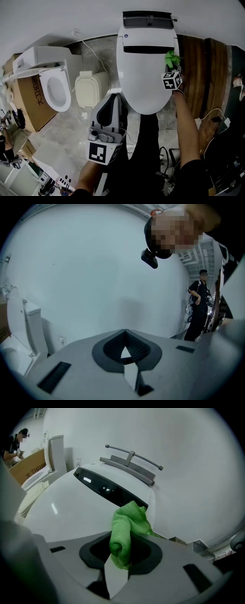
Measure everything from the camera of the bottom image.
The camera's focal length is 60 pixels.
Between the surface at (85, 528) and the surface at (85, 474), which is nearer the lens?
the surface at (85, 528)
Find the depth of the toilet lid at pixel (72, 511).
~114 mm
Can you tell if the green cloth at pixel (128, 522) is more than 50 mm away from the camera? True or false?
true
